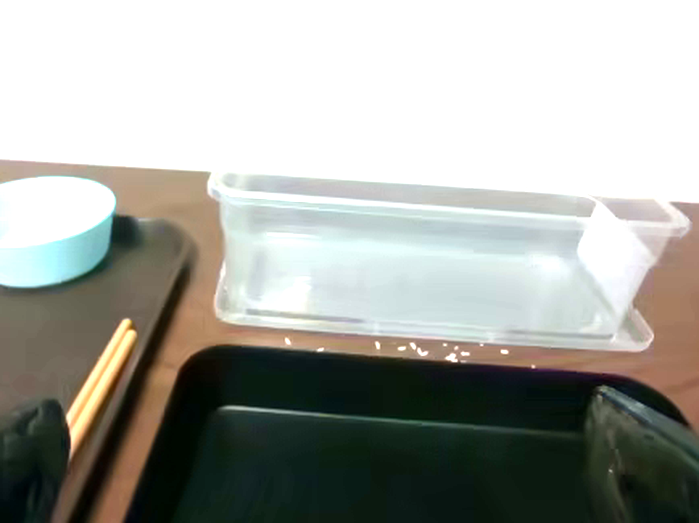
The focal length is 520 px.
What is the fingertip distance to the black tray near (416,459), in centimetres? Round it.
22
